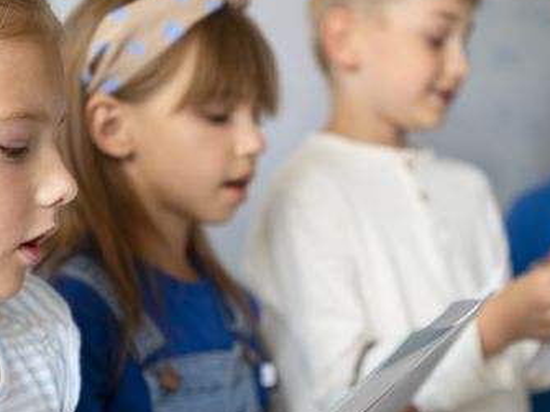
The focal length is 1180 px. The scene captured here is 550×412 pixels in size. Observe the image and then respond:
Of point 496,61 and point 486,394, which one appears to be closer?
point 486,394

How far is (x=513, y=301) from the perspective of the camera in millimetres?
1266

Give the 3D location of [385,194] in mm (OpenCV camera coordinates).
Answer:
(128, -13, 1372)

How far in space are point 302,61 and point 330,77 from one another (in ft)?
0.67

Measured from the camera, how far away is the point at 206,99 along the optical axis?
3.76ft

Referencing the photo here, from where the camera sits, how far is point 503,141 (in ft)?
6.93

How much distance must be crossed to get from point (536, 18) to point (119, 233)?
1.32 metres

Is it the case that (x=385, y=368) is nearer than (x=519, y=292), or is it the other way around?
(x=385, y=368)

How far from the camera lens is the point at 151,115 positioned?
3.75 feet

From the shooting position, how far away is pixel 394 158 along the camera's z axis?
4.60 feet

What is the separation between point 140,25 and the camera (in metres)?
1.13

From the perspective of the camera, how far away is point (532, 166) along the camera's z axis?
7.19 ft

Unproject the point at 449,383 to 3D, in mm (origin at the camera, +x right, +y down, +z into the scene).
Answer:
(187, 191, 1257)

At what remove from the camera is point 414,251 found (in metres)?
1.36

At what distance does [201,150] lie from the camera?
1.14 meters

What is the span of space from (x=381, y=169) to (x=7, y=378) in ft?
2.22

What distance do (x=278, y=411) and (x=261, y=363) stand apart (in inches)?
13.6

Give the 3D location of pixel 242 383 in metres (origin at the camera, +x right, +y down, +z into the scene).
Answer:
(-0.03, 0.17, 1.14)

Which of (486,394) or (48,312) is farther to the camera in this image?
(486,394)

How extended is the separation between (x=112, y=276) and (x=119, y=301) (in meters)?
0.03

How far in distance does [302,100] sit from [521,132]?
0.64m

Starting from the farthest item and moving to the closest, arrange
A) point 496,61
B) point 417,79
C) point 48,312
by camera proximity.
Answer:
point 496,61 > point 417,79 > point 48,312

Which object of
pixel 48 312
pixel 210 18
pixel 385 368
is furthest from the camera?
pixel 210 18
